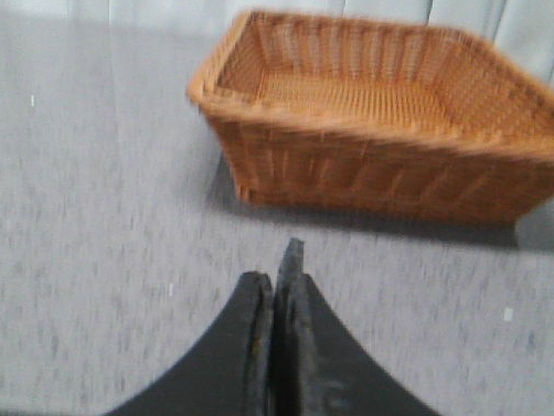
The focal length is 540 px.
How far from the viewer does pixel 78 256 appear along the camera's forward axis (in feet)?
0.86

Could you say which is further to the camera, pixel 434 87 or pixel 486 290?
pixel 434 87

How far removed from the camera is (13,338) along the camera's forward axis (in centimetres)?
21.3

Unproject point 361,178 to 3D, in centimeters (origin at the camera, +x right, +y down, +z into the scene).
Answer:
(4.7, -1.7, 29.8)

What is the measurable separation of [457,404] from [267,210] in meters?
0.15

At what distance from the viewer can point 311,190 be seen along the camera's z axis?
31.0cm

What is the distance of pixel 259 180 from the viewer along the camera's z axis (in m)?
0.31

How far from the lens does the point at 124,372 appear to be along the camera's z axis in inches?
7.98

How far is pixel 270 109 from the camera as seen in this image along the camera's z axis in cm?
27.0

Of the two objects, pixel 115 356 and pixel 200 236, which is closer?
pixel 115 356

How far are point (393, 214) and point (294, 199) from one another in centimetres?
6.1

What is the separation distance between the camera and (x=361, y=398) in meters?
0.07

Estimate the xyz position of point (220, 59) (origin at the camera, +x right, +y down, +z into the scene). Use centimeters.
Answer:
(-3.9, -10.2, 36.6)

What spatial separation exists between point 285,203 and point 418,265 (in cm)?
8.6

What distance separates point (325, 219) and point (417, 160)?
67mm

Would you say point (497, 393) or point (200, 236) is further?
point (200, 236)

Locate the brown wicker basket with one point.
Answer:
(402, 125)

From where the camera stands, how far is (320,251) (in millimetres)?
288
